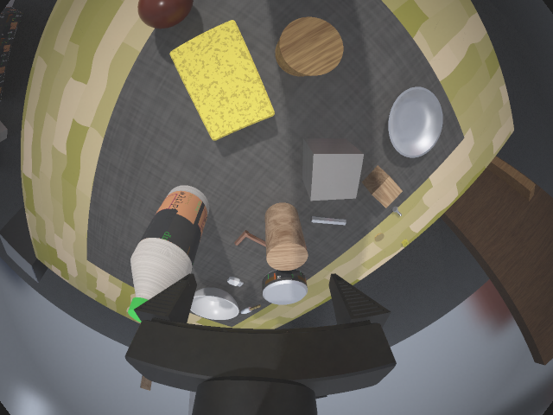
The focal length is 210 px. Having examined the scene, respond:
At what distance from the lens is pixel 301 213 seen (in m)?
0.305

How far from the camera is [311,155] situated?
206 millimetres

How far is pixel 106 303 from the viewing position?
46.3 centimetres

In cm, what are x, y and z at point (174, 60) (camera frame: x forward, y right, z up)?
(15.4, -10.1, 14.6)

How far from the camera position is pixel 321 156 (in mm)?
198

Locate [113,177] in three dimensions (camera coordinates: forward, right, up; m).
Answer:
(0.245, -0.243, 0.044)

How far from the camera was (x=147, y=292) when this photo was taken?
148 millimetres

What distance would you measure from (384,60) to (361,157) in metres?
0.132

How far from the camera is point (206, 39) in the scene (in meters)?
0.147

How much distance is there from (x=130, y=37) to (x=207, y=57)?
0.396 feet

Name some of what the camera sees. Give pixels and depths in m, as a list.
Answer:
- block (382, 187): 0.246 m
- cube (331, 169): 0.206 m
- sponge (222, 80): 0.174 m
- bottle (168, 244): 0.180 m
- cylinder (284, 238): 0.232 m
- hex key (251, 237): 0.315 m

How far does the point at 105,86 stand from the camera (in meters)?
0.173

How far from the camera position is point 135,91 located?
185mm

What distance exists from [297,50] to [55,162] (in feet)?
1.348

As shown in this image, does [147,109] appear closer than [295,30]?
No

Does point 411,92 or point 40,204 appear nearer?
point 411,92

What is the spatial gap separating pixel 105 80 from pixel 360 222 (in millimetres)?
428

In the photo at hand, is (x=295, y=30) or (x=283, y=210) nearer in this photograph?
(x=295, y=30)
